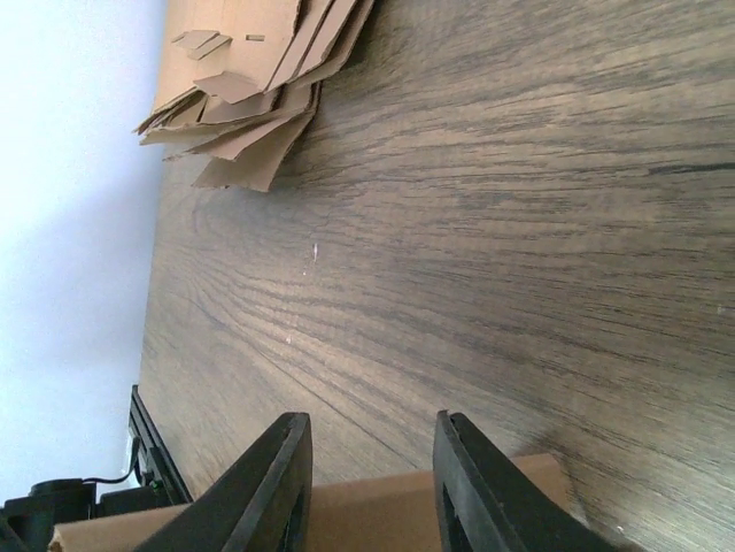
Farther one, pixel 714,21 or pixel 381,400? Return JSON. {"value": "pixel 381,400"}
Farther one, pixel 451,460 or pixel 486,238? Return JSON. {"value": "pixel 486,238"}
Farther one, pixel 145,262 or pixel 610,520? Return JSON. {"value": "pixel 145,262"}
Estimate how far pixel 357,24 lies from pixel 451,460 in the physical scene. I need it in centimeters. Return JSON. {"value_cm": 22.5}
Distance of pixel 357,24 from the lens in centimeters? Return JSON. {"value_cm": 23.3}
